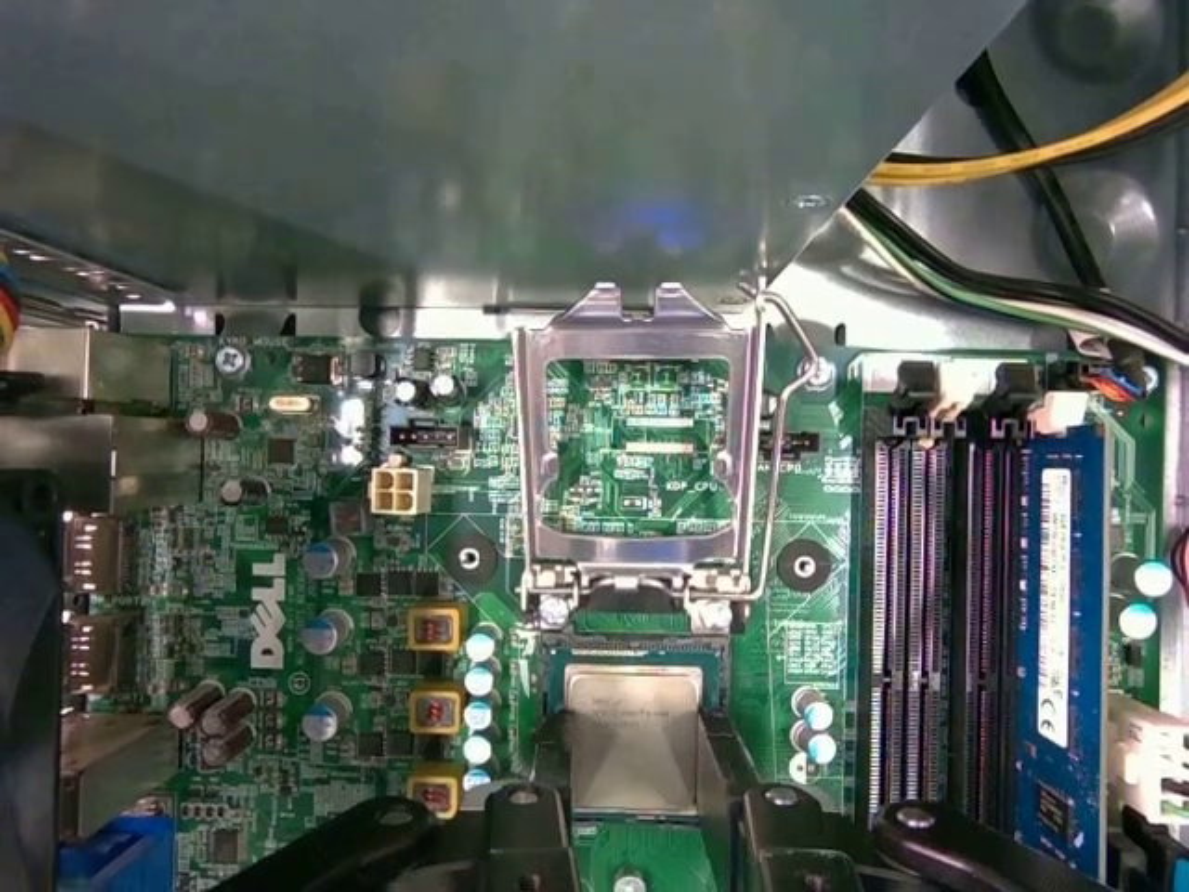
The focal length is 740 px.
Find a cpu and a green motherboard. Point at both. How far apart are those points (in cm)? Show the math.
Cpu: at (632, 742), depth ≈ 16.0 cm
Green motherboard: at (279, 500), depth ≈ 16.8 cm
Offset in the image plane ≈ 9.6 cm
Depth offset = 16.8 - 16.0 = 0.8 cm
Total distance = sqrt(offset in the image plane^2 + depth offset^2) = sqrt(9.6^2 + 0.8^2) = 9.6 cm
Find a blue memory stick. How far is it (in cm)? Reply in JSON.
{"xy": [1056, 612], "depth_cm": 14.3}
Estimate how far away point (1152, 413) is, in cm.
16.4
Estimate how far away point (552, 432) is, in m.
0.166
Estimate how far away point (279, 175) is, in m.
0.093
